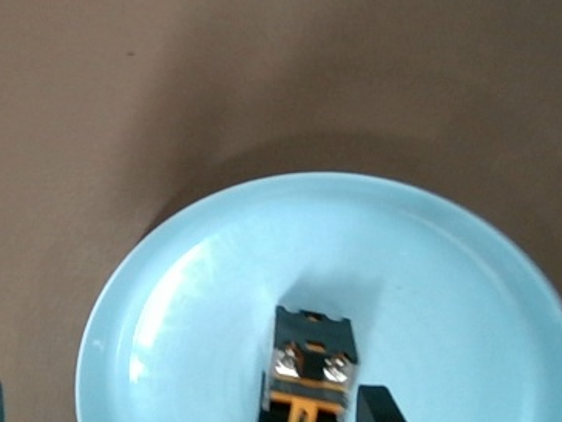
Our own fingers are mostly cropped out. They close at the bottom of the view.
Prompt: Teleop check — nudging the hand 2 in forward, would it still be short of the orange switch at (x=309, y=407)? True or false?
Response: false

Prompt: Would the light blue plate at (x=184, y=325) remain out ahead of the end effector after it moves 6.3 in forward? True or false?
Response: false

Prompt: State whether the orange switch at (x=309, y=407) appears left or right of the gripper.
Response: right

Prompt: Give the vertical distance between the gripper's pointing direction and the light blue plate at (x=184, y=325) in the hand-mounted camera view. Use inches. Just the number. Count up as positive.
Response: +0.2

